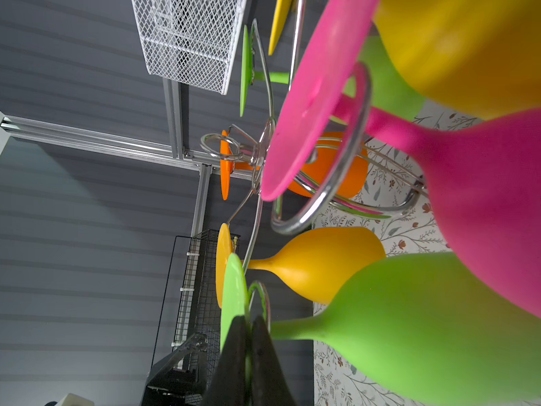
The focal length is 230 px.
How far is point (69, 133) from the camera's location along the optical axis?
60.5 cm

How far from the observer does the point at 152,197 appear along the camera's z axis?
2.168 ft

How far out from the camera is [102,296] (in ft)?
1.82

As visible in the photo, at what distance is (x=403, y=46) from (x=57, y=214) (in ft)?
2.60

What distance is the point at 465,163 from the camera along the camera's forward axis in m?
0.09

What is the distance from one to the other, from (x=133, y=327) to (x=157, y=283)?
112 millimetres

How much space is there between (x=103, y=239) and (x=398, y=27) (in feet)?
2.38

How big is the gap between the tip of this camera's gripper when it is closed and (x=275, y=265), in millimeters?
155

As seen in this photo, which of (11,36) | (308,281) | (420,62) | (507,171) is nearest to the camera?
(507,171)

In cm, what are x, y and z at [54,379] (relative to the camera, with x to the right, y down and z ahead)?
(-49.8, 38.2, 48.4)

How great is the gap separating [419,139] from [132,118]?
667mm

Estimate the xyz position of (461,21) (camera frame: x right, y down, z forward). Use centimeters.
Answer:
(9.7, -8.7, 12.5)

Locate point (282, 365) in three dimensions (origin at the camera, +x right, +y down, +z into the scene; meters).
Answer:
(0.030, 0.435, 0.668)

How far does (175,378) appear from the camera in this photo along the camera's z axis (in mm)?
247

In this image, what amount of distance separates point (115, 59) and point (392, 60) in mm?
487

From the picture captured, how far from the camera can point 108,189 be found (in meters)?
0.62

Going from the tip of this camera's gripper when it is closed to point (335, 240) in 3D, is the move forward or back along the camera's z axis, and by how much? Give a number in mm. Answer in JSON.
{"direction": "forward", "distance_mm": 151}

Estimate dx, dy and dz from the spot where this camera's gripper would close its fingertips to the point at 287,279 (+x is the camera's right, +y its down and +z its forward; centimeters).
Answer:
(2.7, 2.8, 15.2)

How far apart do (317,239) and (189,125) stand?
0.50 meters

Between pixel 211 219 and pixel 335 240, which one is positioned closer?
pixel 335 240

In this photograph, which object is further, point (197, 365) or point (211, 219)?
point (211, 219)

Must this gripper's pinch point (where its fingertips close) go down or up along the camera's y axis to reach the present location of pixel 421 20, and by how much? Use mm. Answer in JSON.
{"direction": "up", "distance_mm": 142}

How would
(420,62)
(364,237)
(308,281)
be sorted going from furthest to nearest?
(364,237), (308,281), (420,62)

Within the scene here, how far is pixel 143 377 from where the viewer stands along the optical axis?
544 millimetres

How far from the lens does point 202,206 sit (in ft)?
2.25

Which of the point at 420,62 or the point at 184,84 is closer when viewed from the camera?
the point at 420,62

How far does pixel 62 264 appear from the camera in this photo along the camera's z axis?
54.2 centimetres
